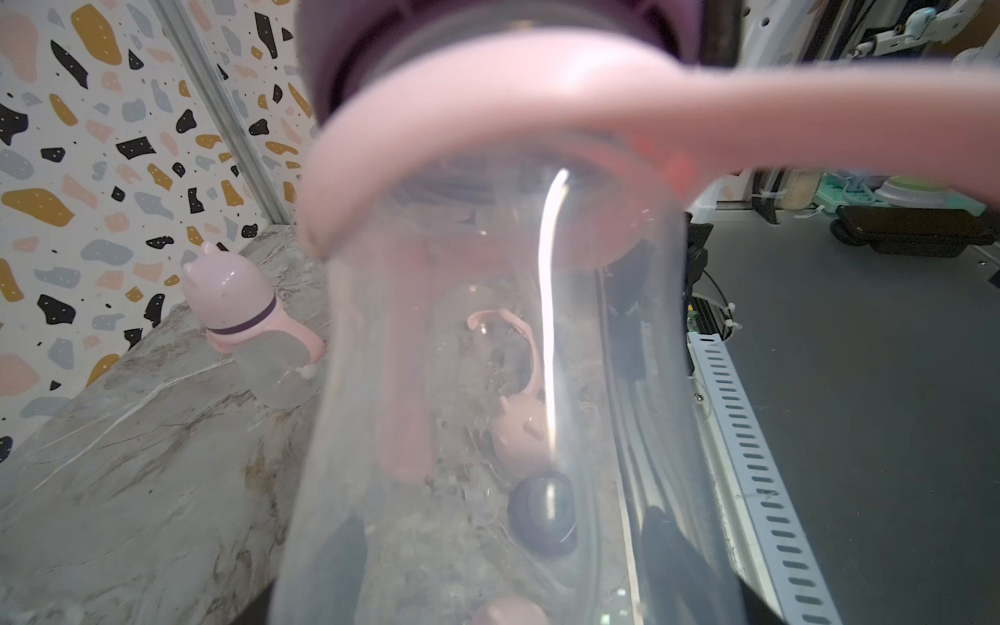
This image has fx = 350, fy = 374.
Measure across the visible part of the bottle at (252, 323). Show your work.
Actual span ≈ 7.6 cm
Edge pixels: (221, 352), (280, 300)
Span in the image = √((280 − 221)² + (352 − 300)²) = 79 px
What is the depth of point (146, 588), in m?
0.306
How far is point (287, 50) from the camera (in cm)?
62.9
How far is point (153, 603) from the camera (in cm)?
29.8
